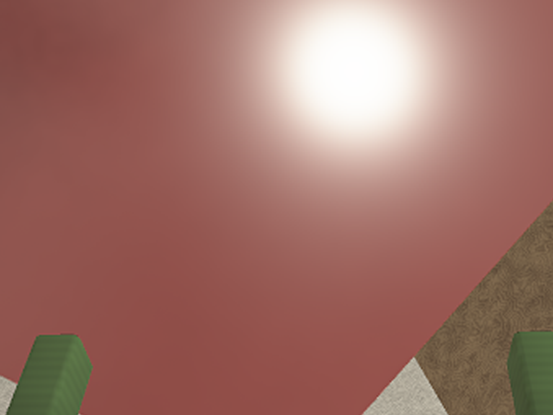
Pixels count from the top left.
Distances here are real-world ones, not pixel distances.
| distance the spot at pixel [462, 312] to the spot at pixel [7, 209] | 77.5 cm |
| estimated depth of the spot at pixel [532, 56] | 36.0 cm |
| the spot at pixel [294, 149] vs the spot at pixel [462, 312] nearer camera | the spot at pixel [294, 149] |
| the spot at pixel [362, 174] observed depth | 37.0 cm |
